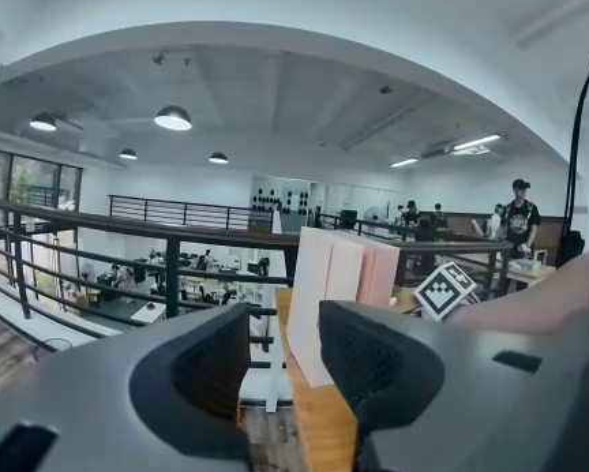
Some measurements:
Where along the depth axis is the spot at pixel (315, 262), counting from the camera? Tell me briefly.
It's about 45.4 centimetres away.
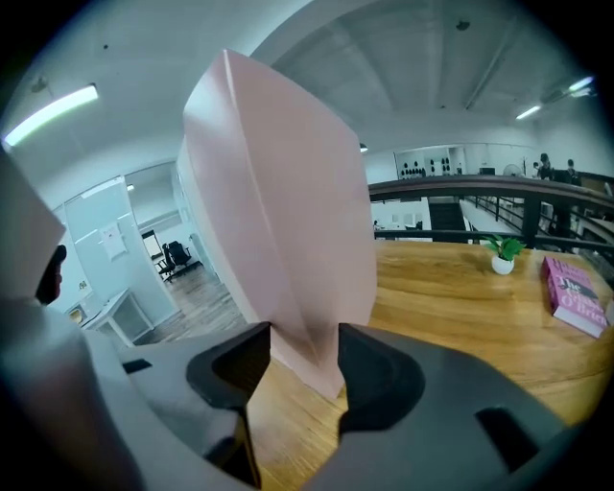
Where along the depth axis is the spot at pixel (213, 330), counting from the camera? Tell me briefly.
It's about 136.3 centimetres away.
